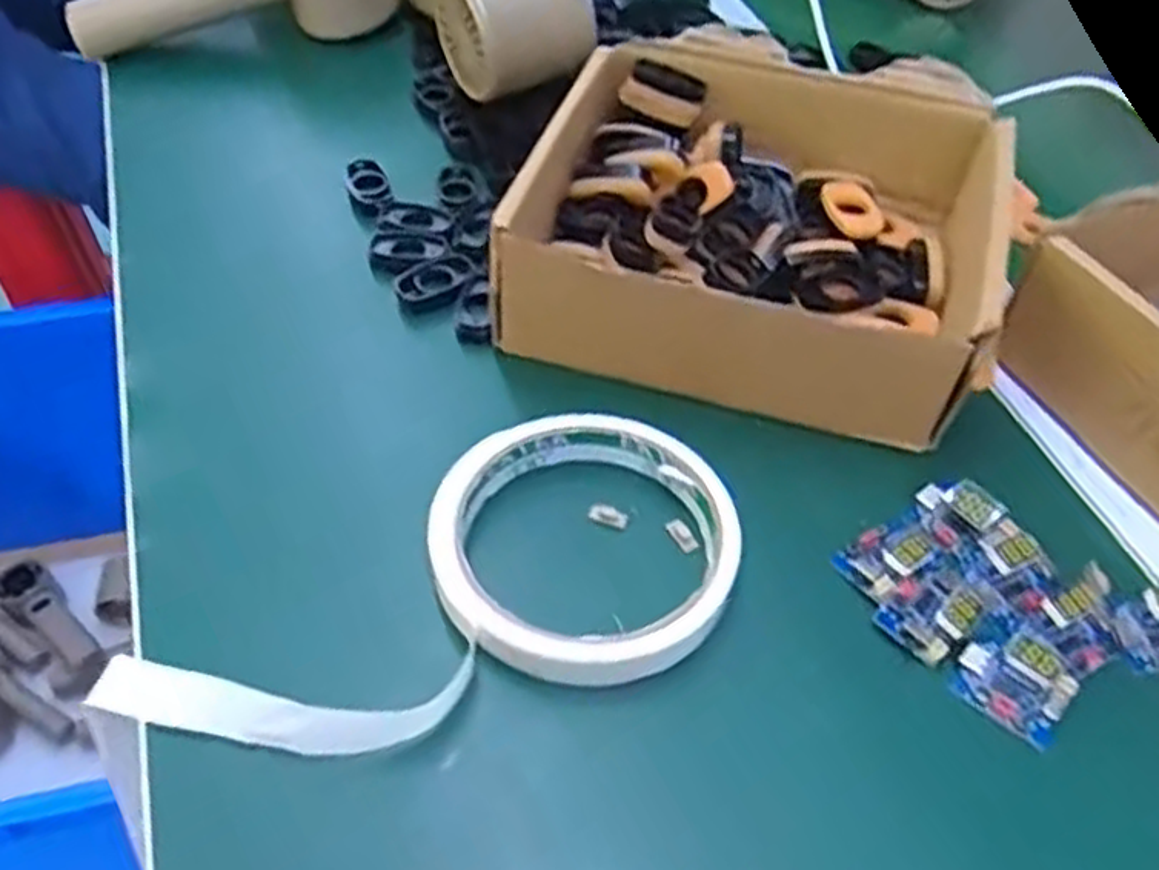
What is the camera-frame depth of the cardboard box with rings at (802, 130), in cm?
37.9
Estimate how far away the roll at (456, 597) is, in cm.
29.4
